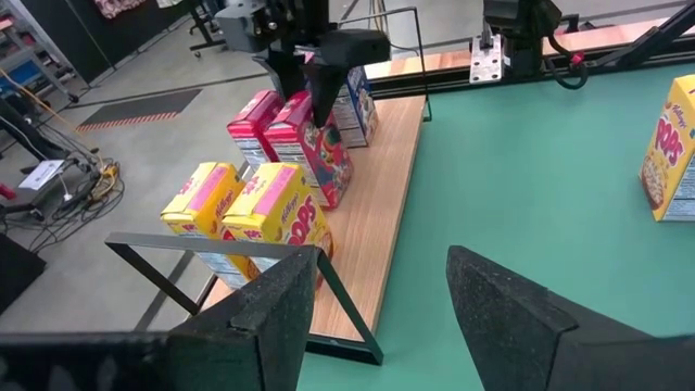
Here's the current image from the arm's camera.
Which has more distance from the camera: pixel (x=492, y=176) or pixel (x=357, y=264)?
pixel (x=492, y=176)
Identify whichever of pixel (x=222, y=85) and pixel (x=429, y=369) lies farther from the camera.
pixel (x=222, y=85)
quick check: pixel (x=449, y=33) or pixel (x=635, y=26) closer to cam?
pixel (x=635, y=26)
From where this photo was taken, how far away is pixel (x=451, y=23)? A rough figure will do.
294cm
